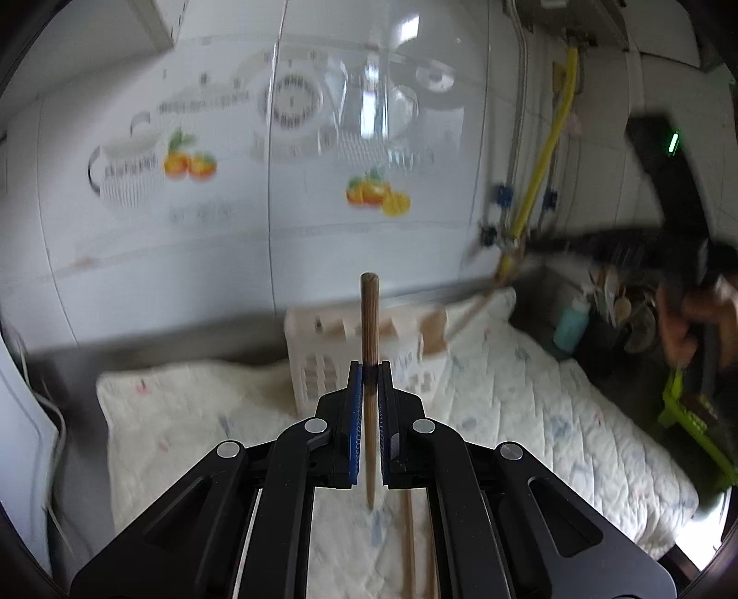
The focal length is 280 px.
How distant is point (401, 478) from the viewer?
0.208 ft

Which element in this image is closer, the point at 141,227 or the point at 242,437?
the point at 141,227

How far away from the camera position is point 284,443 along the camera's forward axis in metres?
0.070

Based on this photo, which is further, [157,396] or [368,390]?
[157,396]

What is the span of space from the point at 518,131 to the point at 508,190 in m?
0.107

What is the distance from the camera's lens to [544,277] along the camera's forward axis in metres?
0.638

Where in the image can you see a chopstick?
(370, 323)

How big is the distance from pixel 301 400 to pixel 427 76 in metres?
0.471

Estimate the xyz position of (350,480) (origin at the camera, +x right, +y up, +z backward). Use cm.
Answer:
(-0.6, -4.9, -6.5)

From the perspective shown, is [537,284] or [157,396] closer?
[157,396]

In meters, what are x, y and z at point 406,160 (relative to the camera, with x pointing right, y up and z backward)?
(0.048, 0.190, -0.360)

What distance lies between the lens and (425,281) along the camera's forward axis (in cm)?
48.1

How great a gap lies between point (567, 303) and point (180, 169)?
2.620 ft

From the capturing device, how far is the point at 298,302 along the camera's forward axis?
389mm

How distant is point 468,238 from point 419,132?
0.212 metres

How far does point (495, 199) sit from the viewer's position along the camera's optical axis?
0.468m

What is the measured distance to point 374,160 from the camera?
340 mm

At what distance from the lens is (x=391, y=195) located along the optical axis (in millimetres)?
377
